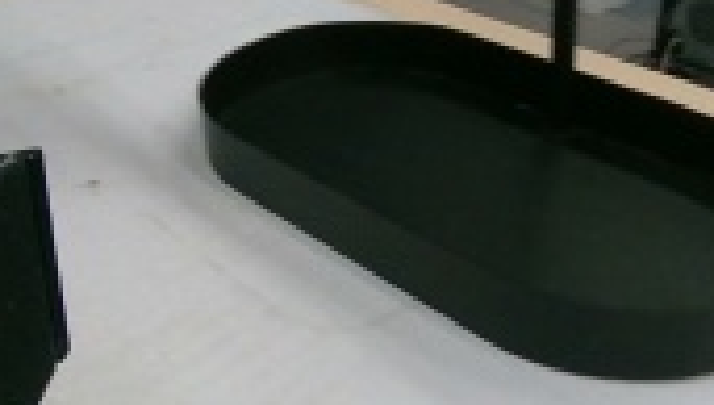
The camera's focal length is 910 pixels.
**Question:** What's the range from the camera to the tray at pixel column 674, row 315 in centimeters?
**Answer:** 28.1 centimetres

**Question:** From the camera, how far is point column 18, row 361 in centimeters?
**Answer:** 8.5 centimetres

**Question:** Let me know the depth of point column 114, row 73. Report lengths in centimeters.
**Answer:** 53.0 centimetres

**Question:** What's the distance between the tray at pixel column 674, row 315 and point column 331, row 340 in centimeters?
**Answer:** 11.5 centimetres

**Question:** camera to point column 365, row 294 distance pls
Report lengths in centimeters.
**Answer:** 34.2 centimetres

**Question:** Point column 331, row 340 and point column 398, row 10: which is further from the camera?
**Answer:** point column 398, row 10

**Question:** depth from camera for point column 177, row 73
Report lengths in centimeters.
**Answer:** 52.7 centimetres

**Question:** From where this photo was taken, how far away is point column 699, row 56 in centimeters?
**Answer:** 165.6 centimetres

